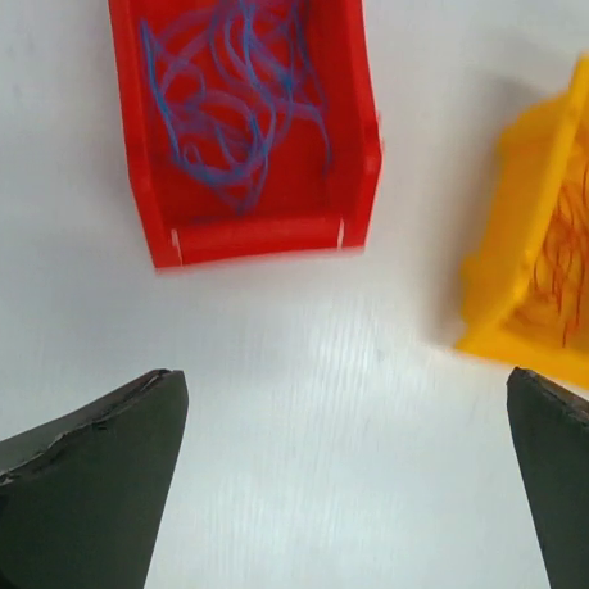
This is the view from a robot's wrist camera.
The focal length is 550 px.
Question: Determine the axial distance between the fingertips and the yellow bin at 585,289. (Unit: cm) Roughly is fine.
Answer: 18 cm

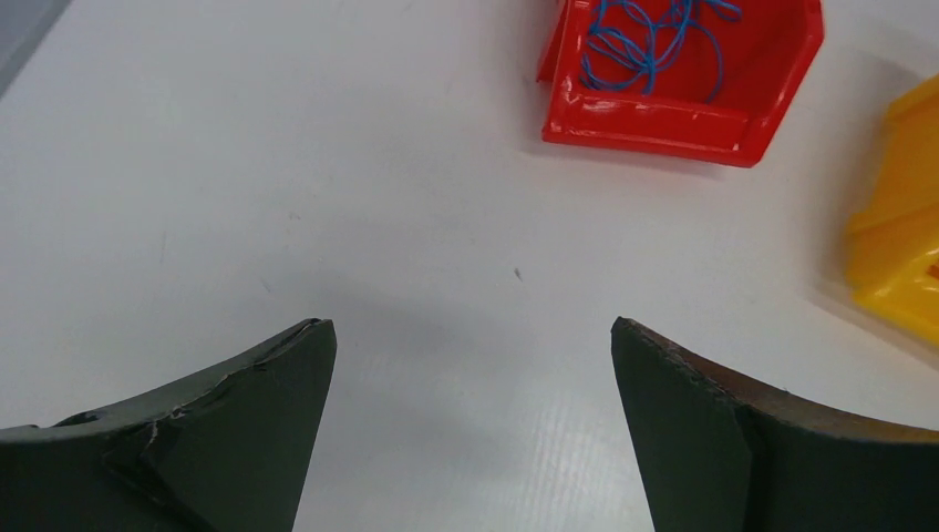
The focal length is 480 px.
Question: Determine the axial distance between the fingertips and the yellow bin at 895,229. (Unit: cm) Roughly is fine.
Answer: 10 cm

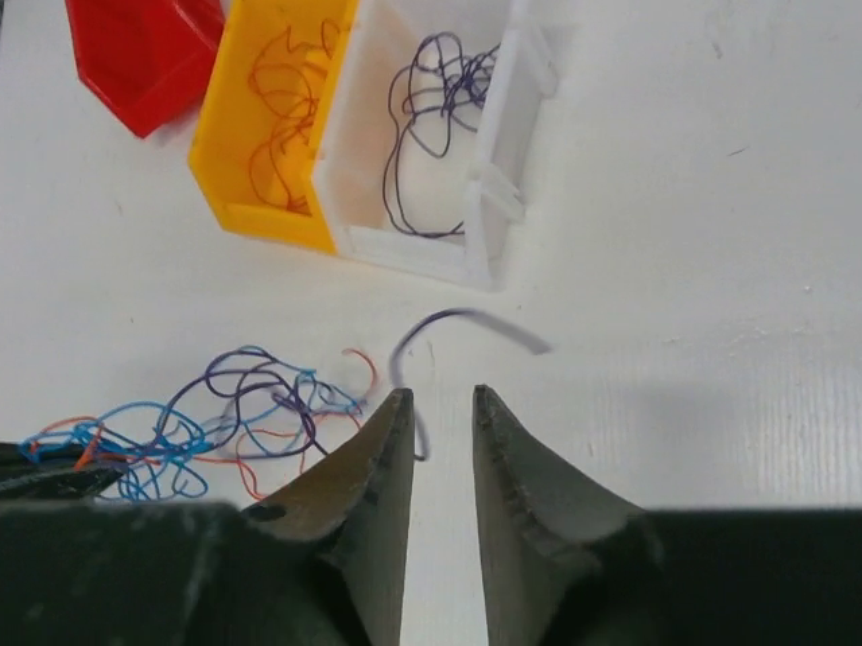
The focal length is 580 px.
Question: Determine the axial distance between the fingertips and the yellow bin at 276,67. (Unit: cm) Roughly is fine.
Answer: 38 cm

